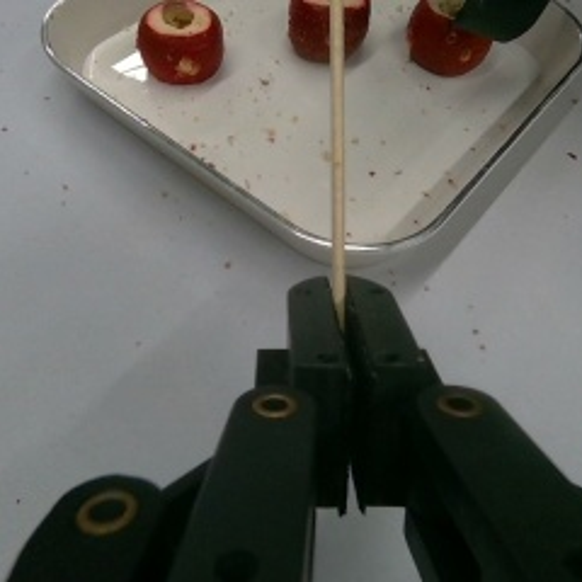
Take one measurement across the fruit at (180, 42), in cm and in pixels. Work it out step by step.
Actual span ~ 2.8 cm
Edges: (137, 42), (221, 42)
Span in pixels = 221 - 137 = 84 px
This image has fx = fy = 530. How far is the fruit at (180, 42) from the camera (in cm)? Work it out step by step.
Depth = focal length * actual span / span in pixels = 530 * 2.8 / 84 = 17.7 cm
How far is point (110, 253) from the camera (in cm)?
15.1
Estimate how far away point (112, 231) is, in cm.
15.5
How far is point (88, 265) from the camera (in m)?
0.148
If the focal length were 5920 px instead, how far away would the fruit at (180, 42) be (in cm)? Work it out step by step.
Depth = focal length * actual span / span in pixels = 5920 * 2.8 / 84 = 197.3 cm
